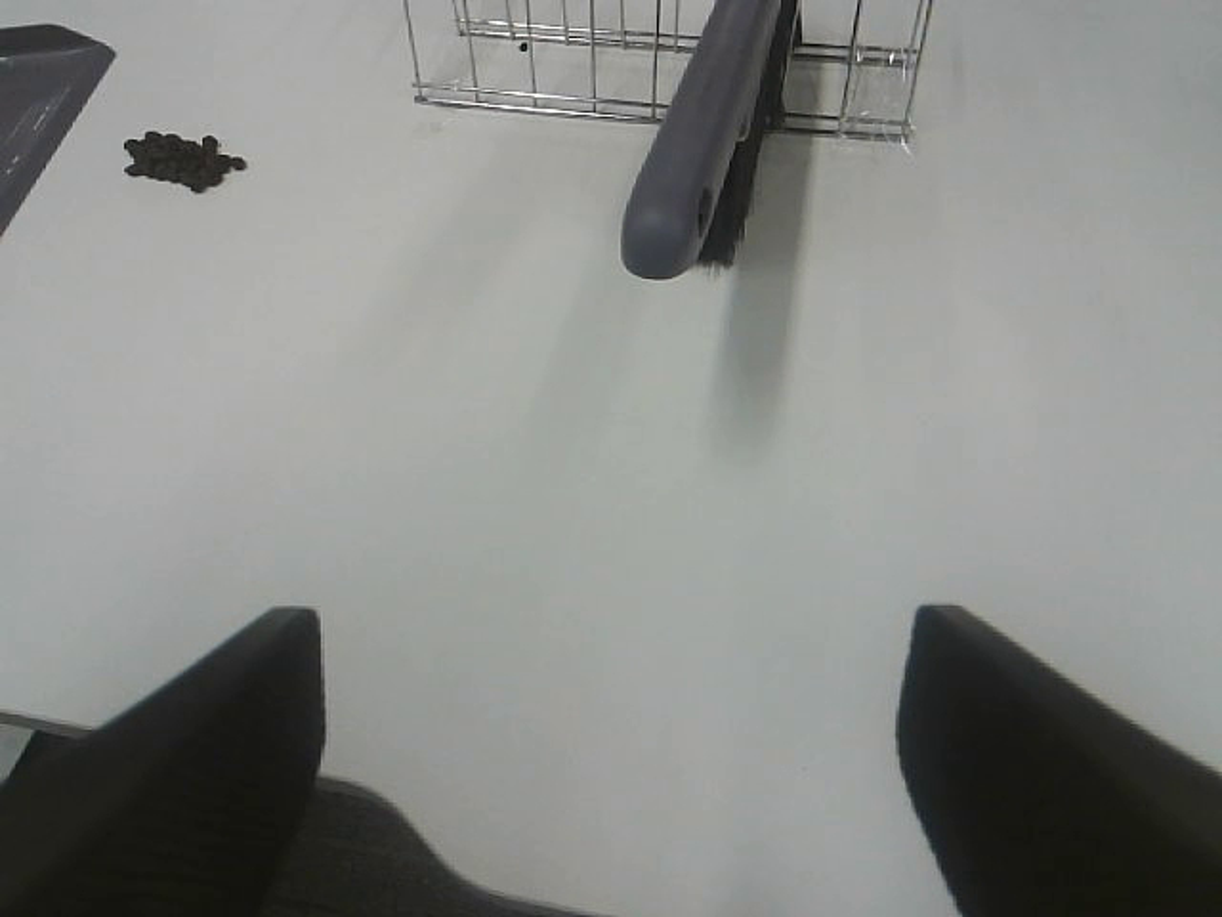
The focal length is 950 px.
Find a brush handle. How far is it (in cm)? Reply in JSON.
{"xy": [676, 191], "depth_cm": 32.4}
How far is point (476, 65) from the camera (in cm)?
60.6
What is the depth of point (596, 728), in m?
0.341
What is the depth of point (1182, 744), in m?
0.333
